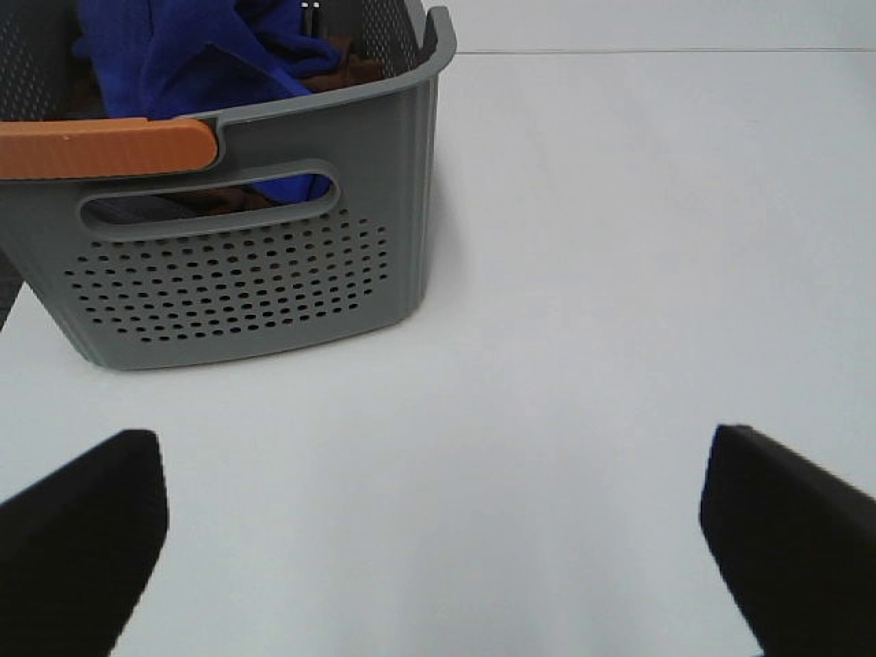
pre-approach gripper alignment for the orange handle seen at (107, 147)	13.4 centimetres left / 3.1 centimetres up
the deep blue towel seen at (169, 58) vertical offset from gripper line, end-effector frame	6.1 centimetres up
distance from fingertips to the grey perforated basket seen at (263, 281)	28.2 centimetres
